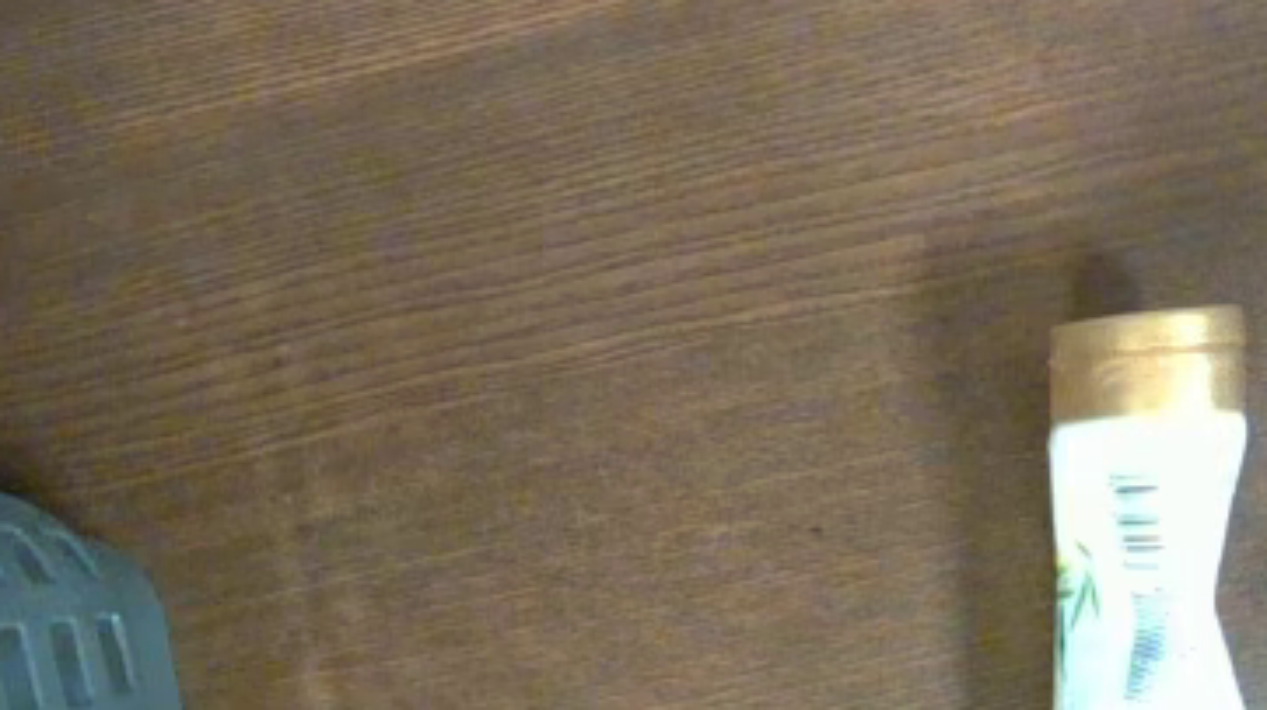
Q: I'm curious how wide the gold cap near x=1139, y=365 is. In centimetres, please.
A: 2.6 centimetres
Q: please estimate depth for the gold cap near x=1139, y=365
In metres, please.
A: 0.293 metres
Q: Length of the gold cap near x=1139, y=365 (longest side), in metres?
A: 0.046 metres
